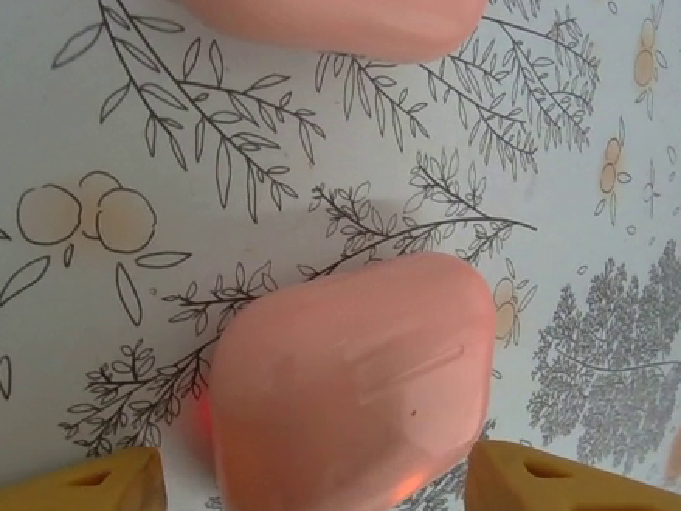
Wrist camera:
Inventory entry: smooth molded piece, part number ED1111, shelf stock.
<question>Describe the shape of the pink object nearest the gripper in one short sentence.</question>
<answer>It is a rounded block with four soft corners.</answer>
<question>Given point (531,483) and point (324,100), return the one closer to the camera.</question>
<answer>point (531,483)</answer>
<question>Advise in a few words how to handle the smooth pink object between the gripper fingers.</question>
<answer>Grip its sides gently but firmly.</answer>
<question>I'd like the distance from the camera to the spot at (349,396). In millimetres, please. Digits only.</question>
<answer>93</answer>
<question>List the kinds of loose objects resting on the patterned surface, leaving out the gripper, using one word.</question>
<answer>Blocks</answer>
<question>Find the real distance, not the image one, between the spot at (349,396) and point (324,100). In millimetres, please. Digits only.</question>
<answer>50</answer>
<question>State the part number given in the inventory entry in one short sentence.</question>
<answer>The part number is ED1111.</answer>
